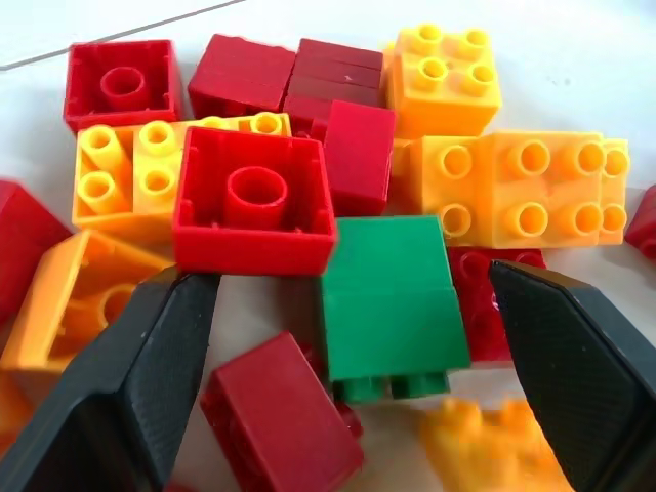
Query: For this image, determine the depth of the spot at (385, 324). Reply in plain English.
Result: Depth: 97 millimetres.
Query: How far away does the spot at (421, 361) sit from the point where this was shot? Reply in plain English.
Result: Around 94 millimetres.
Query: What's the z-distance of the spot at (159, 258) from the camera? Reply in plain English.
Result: Roughly 105 millimetres from the viewpoint.
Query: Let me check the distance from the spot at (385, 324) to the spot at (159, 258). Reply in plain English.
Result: About 60 millimetres apart.
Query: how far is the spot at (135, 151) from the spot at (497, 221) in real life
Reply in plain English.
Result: The distance is about 99 millimetres.
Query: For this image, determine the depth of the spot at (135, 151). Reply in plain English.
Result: Around 108 millimetres.
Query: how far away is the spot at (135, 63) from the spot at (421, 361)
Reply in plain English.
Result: 121 millimetres
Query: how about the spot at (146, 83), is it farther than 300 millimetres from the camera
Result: No.
